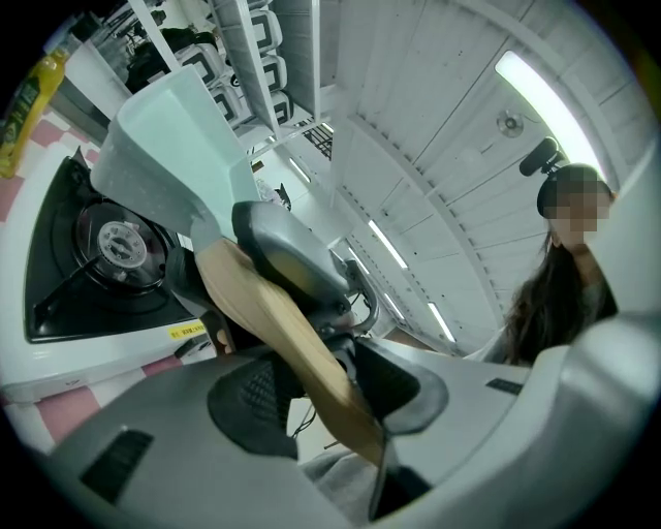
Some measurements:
**At what distance from the camera does the spot at (433, 235) appear, in metres? Tell me briefly.**
The spot at (433, 235) lies at roughly 2.27 m from the camera.

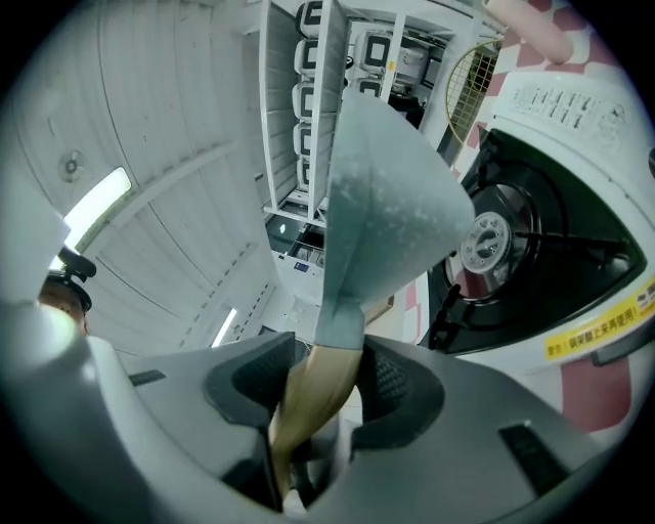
**At what distance from the camera does the handle at (308, 404) appear, in metres? Tell me briefly.**
The handle at (308, 404) lies at roughly 0.06 m from the camera.

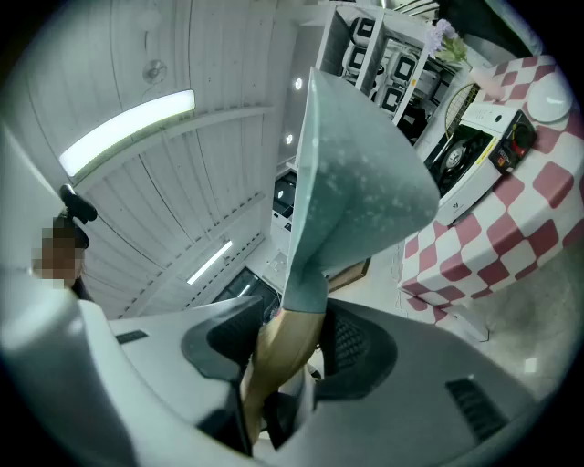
**At what distance from the camera does the spot at (238, 208) appear, in metres? Tell me briefly.**
The spot at (238, 208) lies at roughly 2.92 m from the camera.

